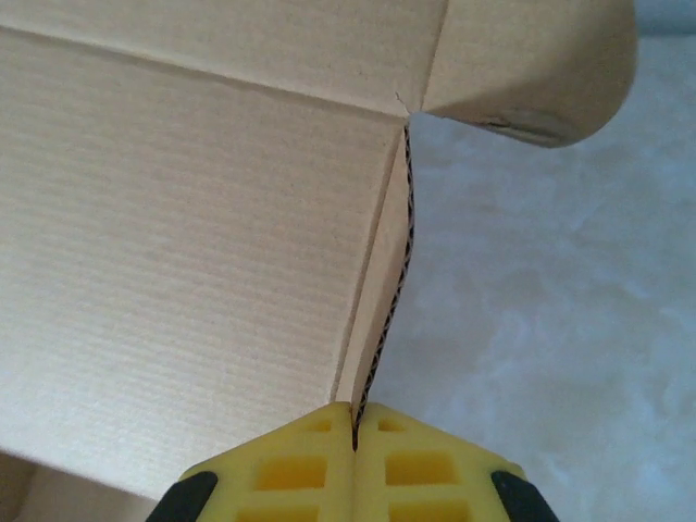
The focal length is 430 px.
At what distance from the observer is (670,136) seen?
302 millimetres

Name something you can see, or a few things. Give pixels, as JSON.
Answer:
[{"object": "box", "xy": [185, 239]}]

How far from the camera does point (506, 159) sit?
0.309 m

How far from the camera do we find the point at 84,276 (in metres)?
0.126

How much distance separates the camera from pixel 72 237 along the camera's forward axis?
0.404 ft

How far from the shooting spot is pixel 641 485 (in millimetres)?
228

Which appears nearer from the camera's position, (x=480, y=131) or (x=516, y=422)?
(x=516, y=422)

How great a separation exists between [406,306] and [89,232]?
19.4cm

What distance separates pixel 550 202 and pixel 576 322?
0.276 ft

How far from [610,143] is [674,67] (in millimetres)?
89

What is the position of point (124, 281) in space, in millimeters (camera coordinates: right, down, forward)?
(-65, 5, 124)

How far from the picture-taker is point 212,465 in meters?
0.066

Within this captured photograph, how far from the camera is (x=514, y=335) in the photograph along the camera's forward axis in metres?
0.263

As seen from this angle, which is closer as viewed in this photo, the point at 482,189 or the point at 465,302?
the point at 465,302

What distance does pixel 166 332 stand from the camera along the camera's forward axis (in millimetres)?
127

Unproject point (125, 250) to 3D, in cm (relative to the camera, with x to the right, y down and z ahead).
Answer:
(-6.4, -0.4, 12.2)

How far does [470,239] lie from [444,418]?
0.117 metres

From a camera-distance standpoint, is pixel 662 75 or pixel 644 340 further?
pixel 662 75
